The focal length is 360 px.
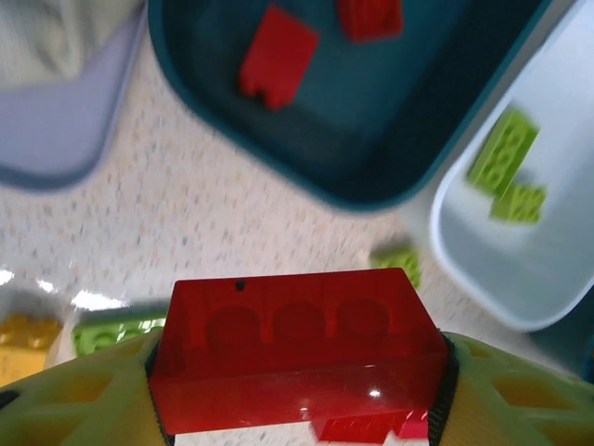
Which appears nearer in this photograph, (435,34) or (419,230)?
(419,230)

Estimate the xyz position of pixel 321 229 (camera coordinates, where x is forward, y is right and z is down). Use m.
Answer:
(0.261, 0.018, 0.005)

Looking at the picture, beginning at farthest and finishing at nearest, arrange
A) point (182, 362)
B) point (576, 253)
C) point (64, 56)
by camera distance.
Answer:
point (576, 253) → point (64, 56) → point (182, 362)

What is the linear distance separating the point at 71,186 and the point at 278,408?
184 mm

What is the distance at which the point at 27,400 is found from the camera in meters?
0.061

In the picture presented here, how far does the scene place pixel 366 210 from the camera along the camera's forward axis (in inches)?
7.67

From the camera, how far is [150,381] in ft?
0.235

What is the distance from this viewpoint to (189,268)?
24.0 centimetres

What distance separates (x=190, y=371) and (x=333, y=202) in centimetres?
12.9

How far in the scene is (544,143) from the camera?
298 millimetres

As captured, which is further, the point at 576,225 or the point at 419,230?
the point at 576,225

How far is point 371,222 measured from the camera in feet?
0.893

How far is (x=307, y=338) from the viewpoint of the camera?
8.0 cm

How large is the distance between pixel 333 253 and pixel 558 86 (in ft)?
0.746

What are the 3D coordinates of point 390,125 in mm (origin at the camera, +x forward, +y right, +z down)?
(248, 64, -66)

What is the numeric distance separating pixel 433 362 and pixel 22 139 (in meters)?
0.226

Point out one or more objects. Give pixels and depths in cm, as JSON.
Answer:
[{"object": "shiny red brick", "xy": [298, 348], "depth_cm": 7.8}, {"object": "white tray", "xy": [534, 268], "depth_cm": 29.2}]

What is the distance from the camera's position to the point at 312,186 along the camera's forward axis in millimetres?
183
